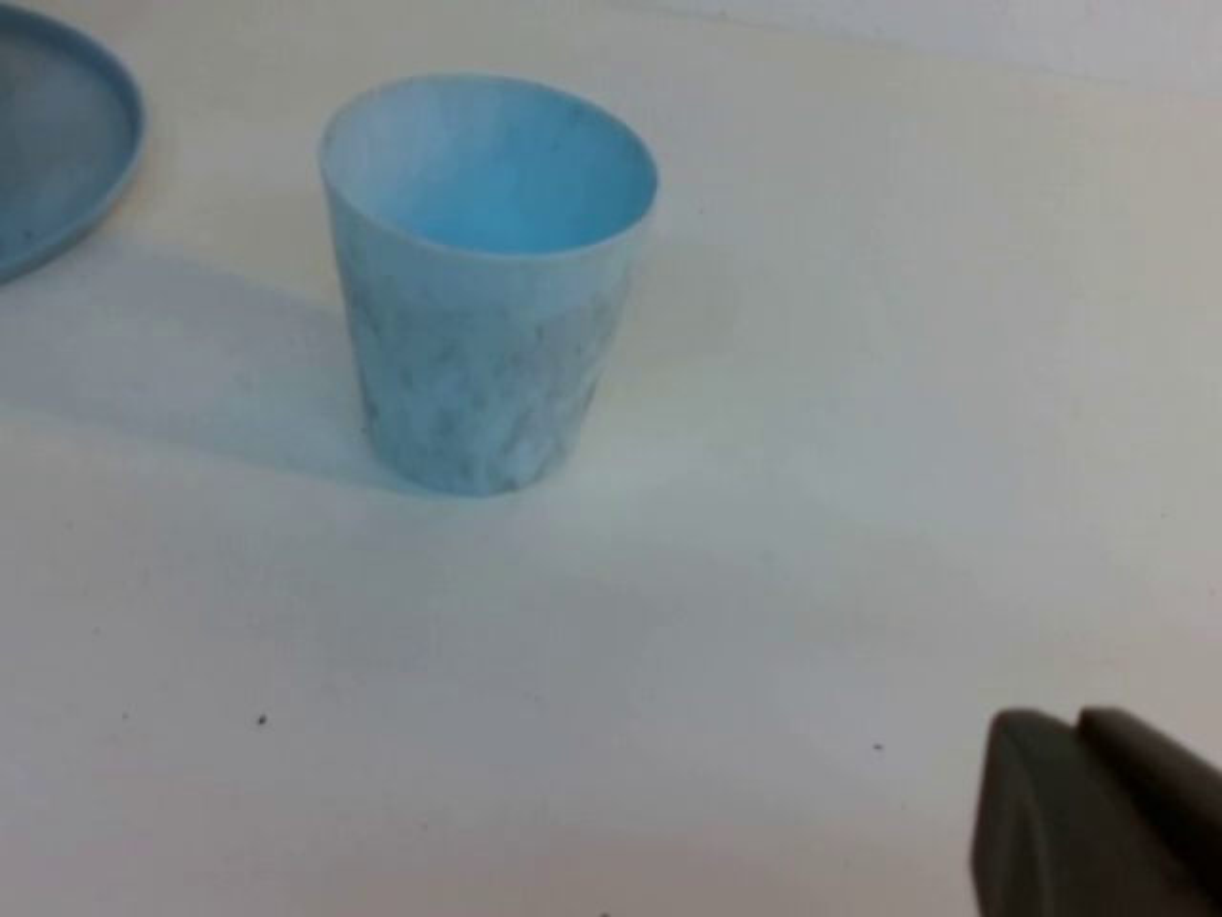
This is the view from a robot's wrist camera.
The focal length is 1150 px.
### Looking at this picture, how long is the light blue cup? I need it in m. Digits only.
0.097

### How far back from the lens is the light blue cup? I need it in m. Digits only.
0.281

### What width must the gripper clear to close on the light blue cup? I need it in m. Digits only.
0.064

